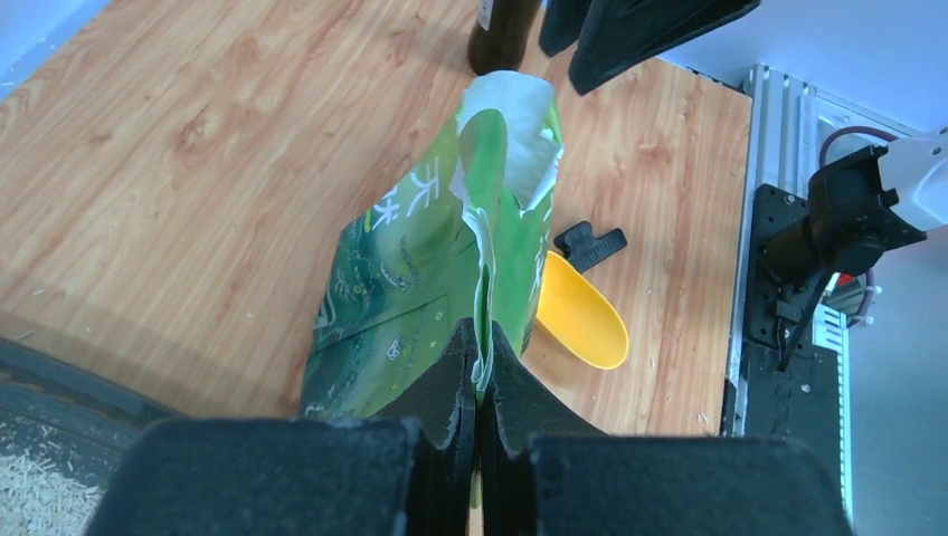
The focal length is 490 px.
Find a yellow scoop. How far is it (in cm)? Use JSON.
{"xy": [577, 315], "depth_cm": 41.4}
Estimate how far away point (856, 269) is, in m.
0.427
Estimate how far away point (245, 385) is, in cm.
37.4
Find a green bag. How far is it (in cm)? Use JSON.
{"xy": [489, 195], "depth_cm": 15.1}
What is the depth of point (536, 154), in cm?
21.2
